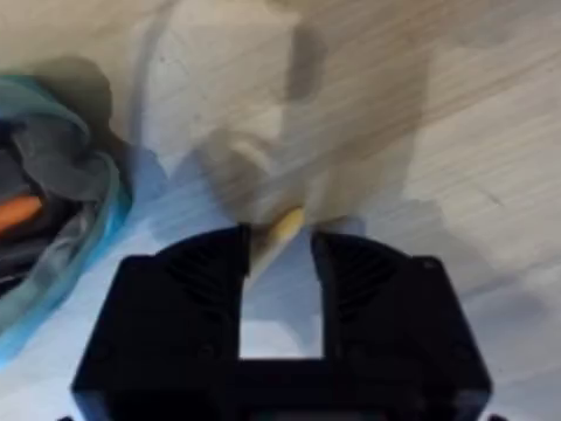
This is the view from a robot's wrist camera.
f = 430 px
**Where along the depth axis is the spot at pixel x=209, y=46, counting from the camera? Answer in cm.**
about 18.6cm

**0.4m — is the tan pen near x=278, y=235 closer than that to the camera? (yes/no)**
yes

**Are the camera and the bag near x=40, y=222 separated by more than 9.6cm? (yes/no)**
yes

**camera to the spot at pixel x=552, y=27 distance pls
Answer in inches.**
about 6.8in

